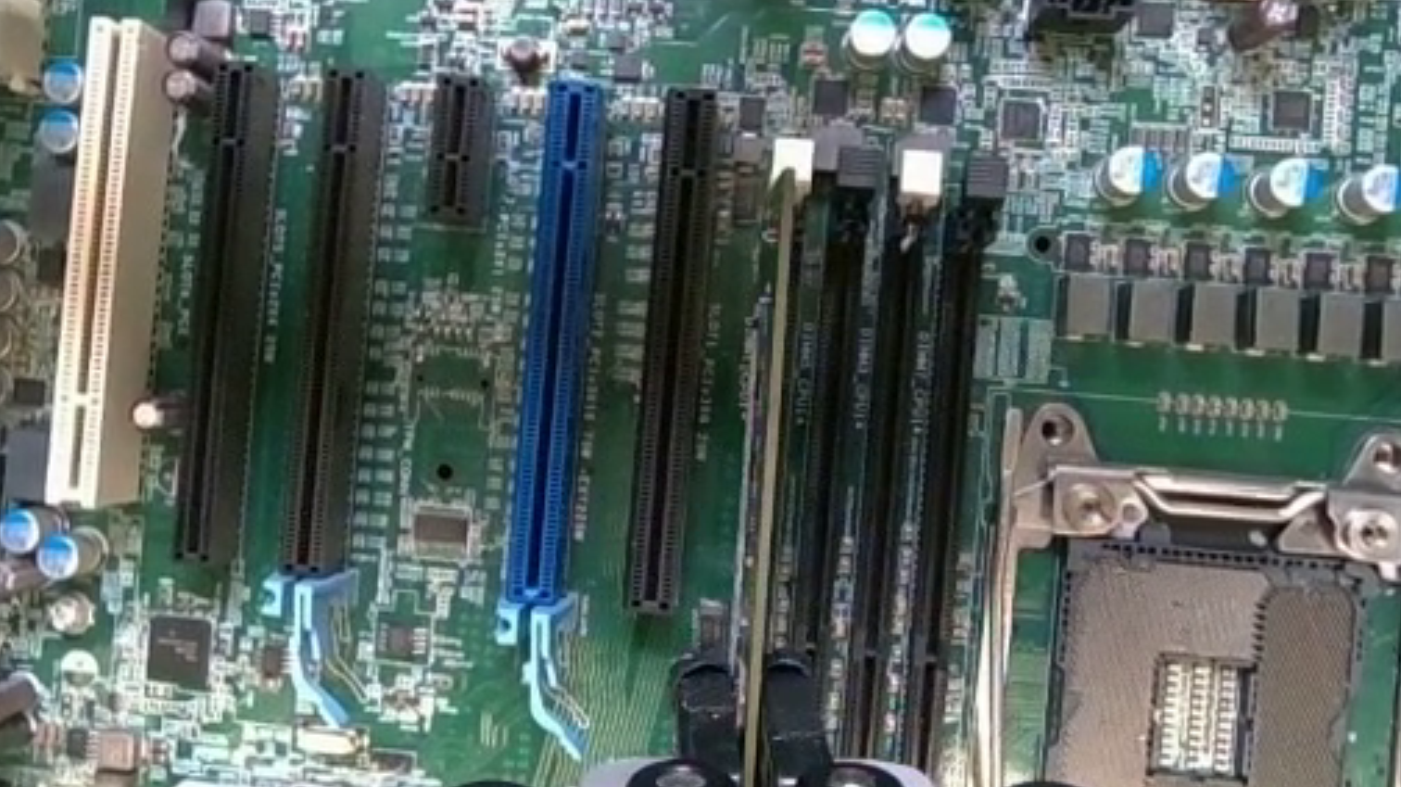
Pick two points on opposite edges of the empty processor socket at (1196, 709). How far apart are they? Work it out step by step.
Physical size ≈ 4.6 cm
Endpoints: (1064, 696), (1338, 724)
Size in pixels = √((1338 - 1064)² + (724 - 696)²) = 275 px
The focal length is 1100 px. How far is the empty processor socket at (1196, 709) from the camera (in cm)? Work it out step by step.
Distance from the camera = focal length · physical size / size in pixels = 1100 · 4.6 / 275 = 18.4 cm
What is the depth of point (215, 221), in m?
0.19
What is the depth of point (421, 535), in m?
0.20
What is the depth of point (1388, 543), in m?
0.18
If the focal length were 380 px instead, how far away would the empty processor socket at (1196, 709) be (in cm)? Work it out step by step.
Distance from the camera = focal length · physical size / size in pixels = 380 · 4.6 / 275 = 6.4 cm
